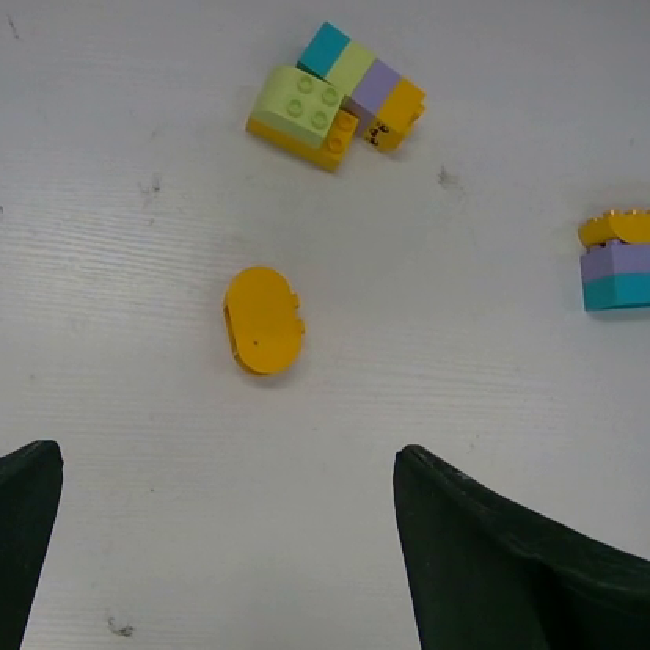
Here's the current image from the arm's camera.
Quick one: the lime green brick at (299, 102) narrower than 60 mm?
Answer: yep
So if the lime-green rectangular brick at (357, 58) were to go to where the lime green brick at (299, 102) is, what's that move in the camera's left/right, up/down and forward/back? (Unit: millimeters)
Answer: left: 37 mm, down: 34 mm and back: 14 mm
